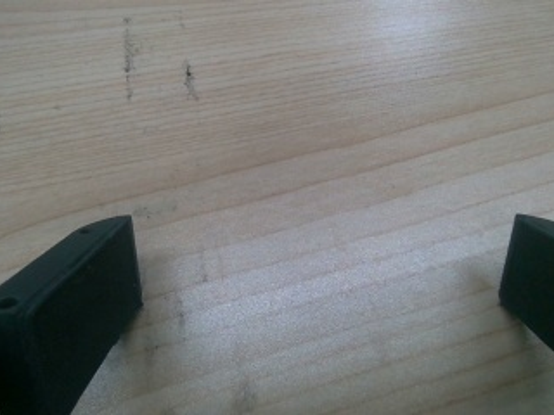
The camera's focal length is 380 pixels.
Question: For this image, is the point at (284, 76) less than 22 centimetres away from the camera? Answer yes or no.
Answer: Yes.

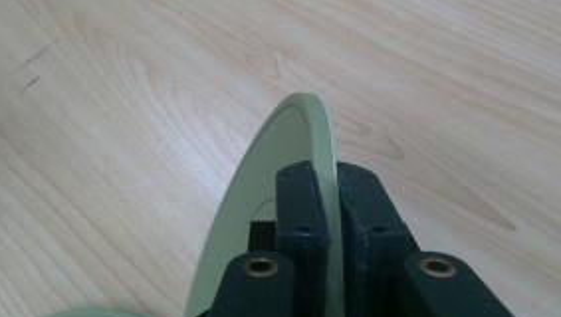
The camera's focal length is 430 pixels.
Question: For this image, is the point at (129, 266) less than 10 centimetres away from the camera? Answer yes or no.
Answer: No.

